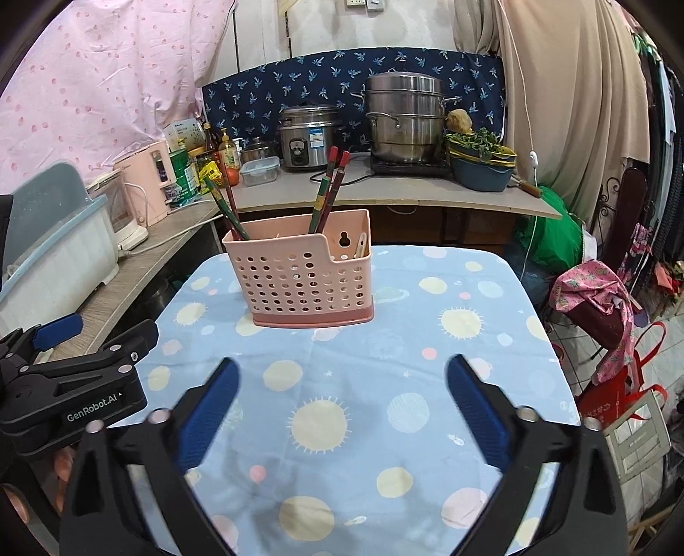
Compared with the spot at column 285, row 168, is the spot at column 503, row 152 closer to the camera? (yes/no)
Yes.
How far away from the viewer does the spot at column 523, row 110 sit? (in m)
Roughly 0.726 m.
the spot at column 213, row 385 or the spot at column 174, row 160 nearer to camera
The spot at column 213, row 385.
how far is it the spot at column 285, row 168 to the spot at column 503, row 152
(in m)
Roughly 0.845 m.
From the spot at column 174, row 160, how far is the spot at column 350, row 90? (in m)
Roughly 0.783 m.
Estimate depth: the spot at column 346, row 465. (in m)
Roughly 0.222 m.
